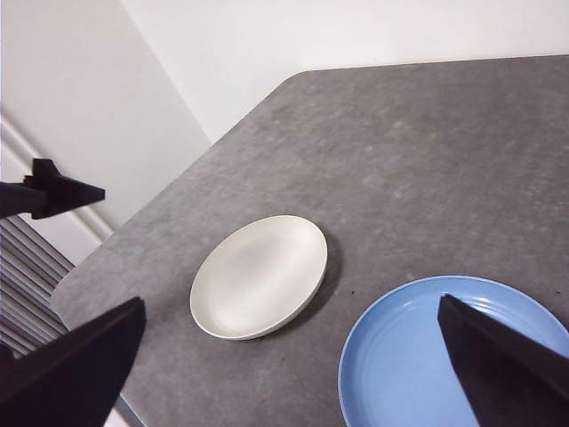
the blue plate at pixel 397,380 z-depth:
15 inches
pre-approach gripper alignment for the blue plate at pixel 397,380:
4 inches right / 8 inches down
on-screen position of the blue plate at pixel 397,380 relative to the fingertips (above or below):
below
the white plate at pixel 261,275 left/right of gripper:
left
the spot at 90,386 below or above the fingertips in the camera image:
below
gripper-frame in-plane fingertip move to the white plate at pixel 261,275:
2 inches left / 8 inches down
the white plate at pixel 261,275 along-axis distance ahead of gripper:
15 inches
